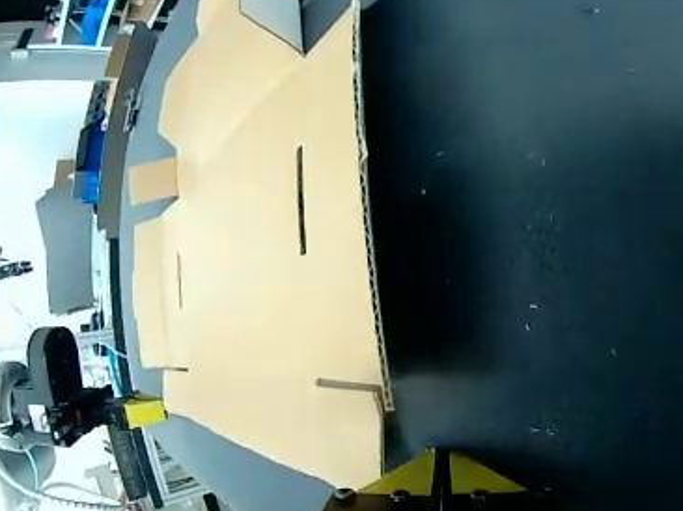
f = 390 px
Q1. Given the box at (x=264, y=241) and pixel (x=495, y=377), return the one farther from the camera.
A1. The box at (x=264, y=241)

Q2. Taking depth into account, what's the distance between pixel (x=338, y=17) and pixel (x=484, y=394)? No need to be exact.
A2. Around 15 centimeters

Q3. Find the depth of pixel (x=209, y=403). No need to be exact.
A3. Around 24 centimeters

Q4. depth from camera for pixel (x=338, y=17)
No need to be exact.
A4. Around 15 centimeters

